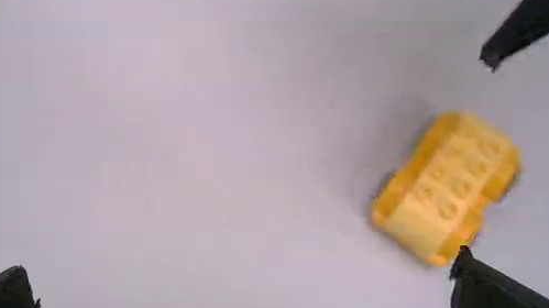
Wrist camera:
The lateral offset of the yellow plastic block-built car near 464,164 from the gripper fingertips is 13.0 cm to the right.
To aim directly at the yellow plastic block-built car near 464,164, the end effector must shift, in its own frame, down.
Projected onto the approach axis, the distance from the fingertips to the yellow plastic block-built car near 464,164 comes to 14.4 cm.
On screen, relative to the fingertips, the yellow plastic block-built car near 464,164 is higher.
